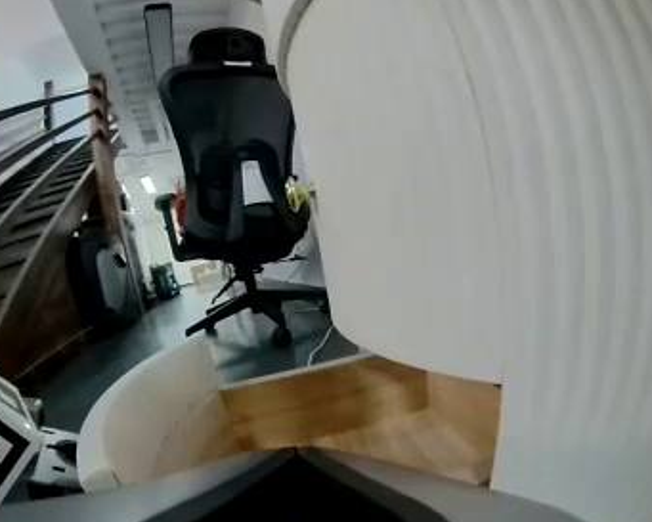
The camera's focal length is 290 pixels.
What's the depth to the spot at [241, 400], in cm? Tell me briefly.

31 centimetres.

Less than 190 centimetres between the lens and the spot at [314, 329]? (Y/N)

Y

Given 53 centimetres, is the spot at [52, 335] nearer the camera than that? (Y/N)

N

